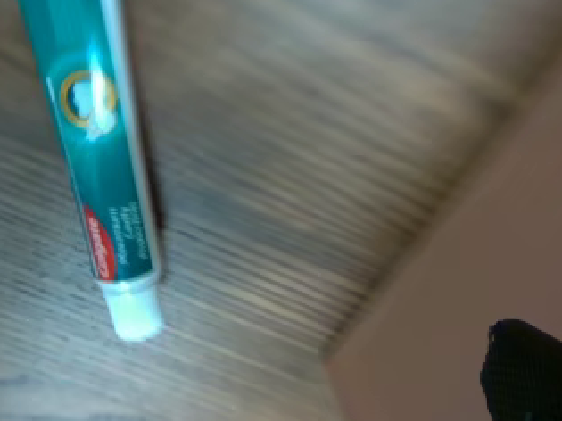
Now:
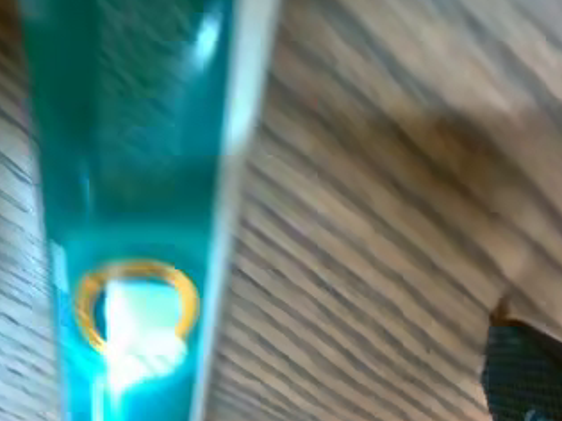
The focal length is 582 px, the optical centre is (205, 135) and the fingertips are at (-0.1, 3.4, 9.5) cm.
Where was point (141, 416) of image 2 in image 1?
[105, 159]
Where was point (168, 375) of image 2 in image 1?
[110, 132]
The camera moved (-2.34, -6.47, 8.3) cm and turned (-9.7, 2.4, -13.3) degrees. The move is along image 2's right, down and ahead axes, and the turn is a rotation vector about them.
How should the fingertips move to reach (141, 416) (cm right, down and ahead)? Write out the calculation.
Same point in image 1: (105, 159)
Lens distortion: small
With the camera's turn undone = (105, 159) rotated by (9.7, -2.4, 13.3) degrees = (87, 34)
Shift in y = 34 - 416 = -382 px
Pixels from centre = 34 - 135 = -101 px
Depth = (focal length * move down - pixels from centre * move ahead) / shift = (582 * (-6.47) - (-101) * 8.3) / (-382) = (-3765.54 - (-838.3)) / (-382) = -2927.24 / (-382) = 7.7 cm
Right of the camera = (x - centre x) * depth / focal length = (141 - 205) * 7.7 / 582 = -0.8 cm
Down from the camera = (y - centre y) * depth / focal length = (416 - 135) * 7.7 / 582 = 3.7 cm
Offset = (right, down, depth) - fingertips = (-0.8, 3.7, 7.7) - (-0.1, 3.4, 9.5) = (-0.7, 0.3, -1.8) cm
Is that point where the fingertips would close? yes
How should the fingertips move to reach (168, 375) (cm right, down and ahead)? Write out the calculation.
Same point in image 1: (110, 132)
Lens distortion: small
With the camera's turn undone = (110, 132) rotated by (9.7, -2.4, 13.3) degrees = (98, 7)
Shift in y = 7 - 375 = -368 px
Pixels from centre = 7 - 135 = -128 px
Depth = (focal length * move down - pixels from centre * move ahead) / shift = (582 * (-6.47) - (-128) * 8.3) / (-368) = (-3765.54 - (-1062.4)) / (-368) = -2703.14 / (-368) = 7.3 cm
Right of the camera = (x - centre x) * depth / focal length = (168 - 205) * 7.3 / 582 = -0.5 cm
Down from the camera = (y - centre y) * depth / focal length = (375 - 135) * 7.3 / 582 = 3.0 cm
Offset = (right, down, depth) - fingertips = (-0.5, 3.0, 7.3) - (-0.1, 3.4, 9.5) = (-0.4, -0.4, -2.2) cm
Is that point where the fingertips would close? maybe
